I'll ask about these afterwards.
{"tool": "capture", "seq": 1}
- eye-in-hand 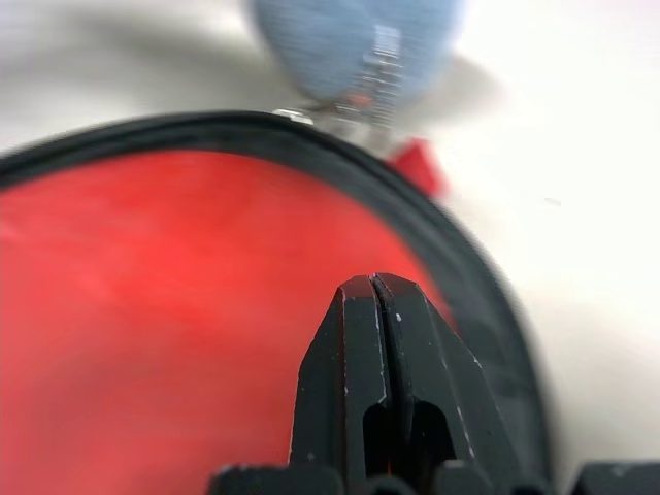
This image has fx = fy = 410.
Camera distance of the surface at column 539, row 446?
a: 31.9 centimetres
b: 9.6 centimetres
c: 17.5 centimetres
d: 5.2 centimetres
b
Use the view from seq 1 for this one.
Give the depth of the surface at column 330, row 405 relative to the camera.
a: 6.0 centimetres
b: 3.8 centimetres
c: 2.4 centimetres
a
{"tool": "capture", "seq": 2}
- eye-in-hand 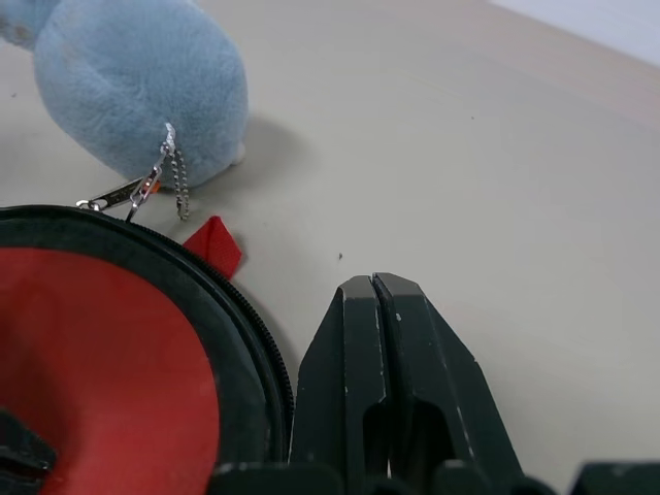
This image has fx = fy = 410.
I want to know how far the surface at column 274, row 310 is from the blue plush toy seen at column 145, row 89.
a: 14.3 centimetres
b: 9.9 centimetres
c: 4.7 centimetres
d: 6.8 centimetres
b
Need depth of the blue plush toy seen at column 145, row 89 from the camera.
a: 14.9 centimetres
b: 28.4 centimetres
a
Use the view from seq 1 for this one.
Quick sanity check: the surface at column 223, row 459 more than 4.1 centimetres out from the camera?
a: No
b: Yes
b
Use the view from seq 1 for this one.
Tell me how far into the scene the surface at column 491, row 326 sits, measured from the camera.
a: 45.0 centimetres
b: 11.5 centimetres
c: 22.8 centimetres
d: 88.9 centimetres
b
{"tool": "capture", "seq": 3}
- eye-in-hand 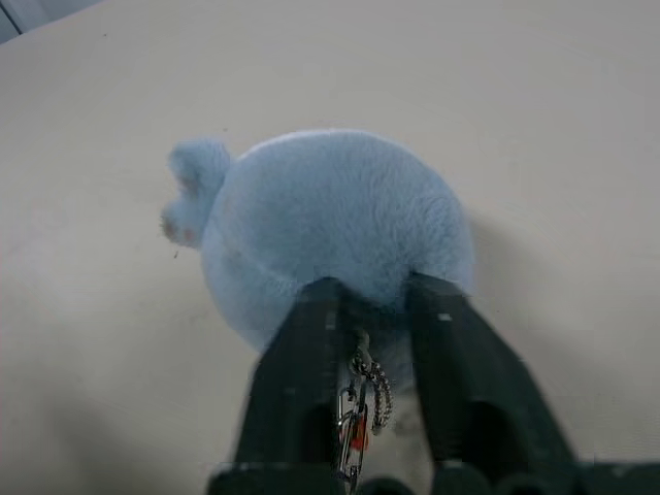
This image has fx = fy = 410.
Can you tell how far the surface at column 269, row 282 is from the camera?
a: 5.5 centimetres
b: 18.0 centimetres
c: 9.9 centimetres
c
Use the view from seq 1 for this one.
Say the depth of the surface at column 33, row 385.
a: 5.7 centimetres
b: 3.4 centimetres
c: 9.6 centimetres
c
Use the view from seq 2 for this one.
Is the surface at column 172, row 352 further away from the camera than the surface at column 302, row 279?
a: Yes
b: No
b
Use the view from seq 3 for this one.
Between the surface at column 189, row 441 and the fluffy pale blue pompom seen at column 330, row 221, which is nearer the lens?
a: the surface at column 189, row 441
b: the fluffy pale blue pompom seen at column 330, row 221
b
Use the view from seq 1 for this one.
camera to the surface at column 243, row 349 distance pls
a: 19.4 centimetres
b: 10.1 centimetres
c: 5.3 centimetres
b
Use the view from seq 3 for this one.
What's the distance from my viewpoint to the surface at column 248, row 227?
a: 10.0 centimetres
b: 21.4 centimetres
a
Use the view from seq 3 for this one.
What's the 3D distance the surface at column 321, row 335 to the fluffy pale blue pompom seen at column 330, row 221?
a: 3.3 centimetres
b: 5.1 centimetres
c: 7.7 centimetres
a
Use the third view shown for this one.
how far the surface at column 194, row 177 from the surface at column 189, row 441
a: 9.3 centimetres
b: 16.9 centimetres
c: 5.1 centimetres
a
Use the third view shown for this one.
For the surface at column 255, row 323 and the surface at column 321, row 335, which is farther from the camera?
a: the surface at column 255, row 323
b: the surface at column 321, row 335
a
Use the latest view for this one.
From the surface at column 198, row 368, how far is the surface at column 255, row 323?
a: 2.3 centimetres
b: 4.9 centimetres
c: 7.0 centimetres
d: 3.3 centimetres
c
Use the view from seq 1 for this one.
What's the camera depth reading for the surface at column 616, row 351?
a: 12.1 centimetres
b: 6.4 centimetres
a
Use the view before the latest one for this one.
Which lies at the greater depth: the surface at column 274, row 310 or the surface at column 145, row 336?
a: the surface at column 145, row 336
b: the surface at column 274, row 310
b
